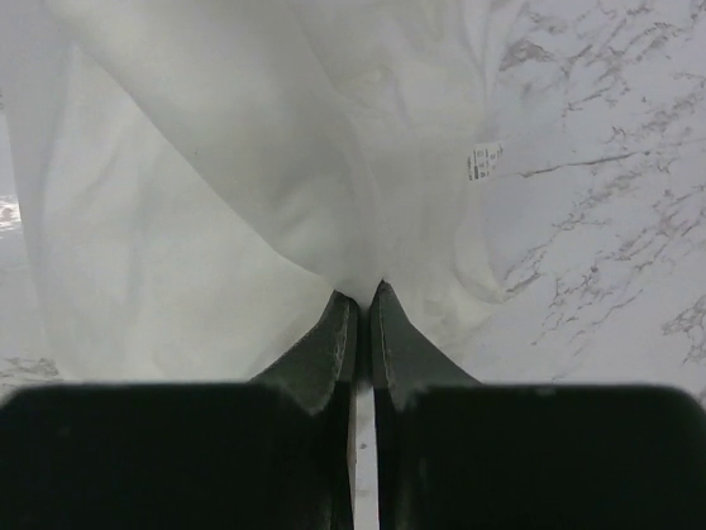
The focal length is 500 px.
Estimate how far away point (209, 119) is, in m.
0.159
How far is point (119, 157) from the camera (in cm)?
22.2
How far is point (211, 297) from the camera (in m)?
0.243
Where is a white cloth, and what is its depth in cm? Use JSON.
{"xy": [243, 115], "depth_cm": 15.9}
